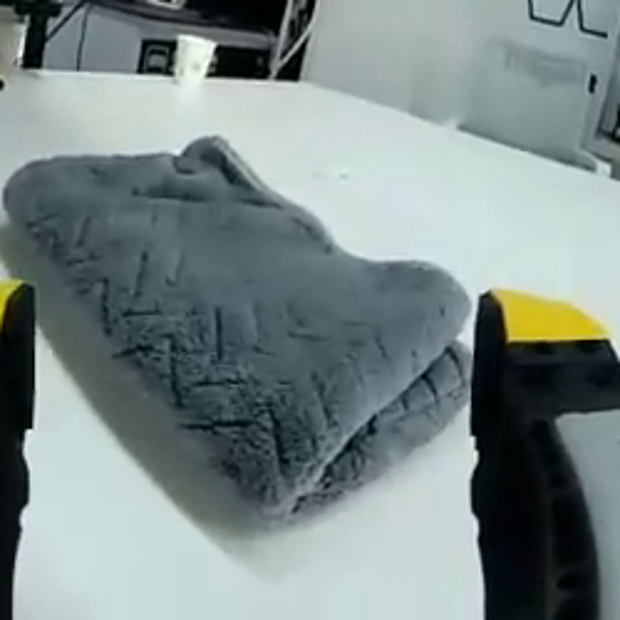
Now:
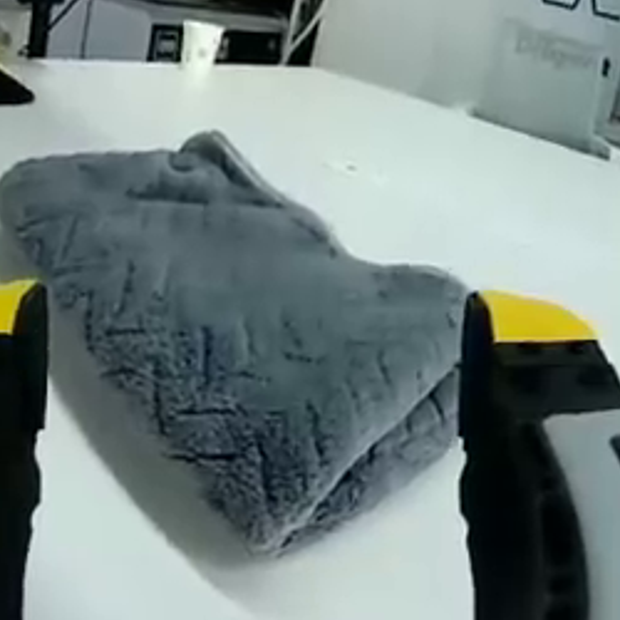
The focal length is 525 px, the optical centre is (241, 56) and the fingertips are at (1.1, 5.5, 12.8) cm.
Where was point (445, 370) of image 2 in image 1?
[437, 352]
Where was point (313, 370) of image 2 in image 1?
[317, 347]
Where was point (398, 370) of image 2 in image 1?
[394, 349]
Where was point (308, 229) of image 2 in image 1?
[306, 228]
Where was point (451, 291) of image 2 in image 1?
[443, 284]
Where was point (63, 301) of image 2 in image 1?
[78, 287]
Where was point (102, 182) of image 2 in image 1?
[110, 182]
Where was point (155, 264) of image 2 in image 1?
[166, 254]
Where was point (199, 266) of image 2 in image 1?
[207, 257]
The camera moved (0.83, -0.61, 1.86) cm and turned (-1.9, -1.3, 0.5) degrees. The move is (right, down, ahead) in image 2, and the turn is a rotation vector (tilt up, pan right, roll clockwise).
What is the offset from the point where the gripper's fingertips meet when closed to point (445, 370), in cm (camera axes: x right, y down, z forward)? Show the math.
Match in image 1: (437, 352)
Lens distortion: too large to triangulate
Estimated depth ≈ 17.5 cm
Right of the camera ≈ 8.3 cm
Down from the camera ≈ 12.9 cm
From the fingertips = (right, down, depth) − fingertips = (8.3, 12.9, 17.5) − (1.1, 5.5, 12.8) = (7.2, 7.4, 4.7) cm
Between the fingers? no
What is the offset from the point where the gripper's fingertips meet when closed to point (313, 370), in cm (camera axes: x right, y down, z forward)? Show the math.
Match in image 1: (317, 347)
Lens distortion: too large to triangulate
Estimated depth ≈ 15.5 cm
Right of the camera ≈ 2.5 cm
Down from the camera ≈ 10.7 cm
From the fingertips = (right, down, depth) − fingertips = (2.5, 10.7, 15.5) − (1.1, 5.5, 12.8) = (1.4, 5.2, 2.7) cm
Between the fingers? no
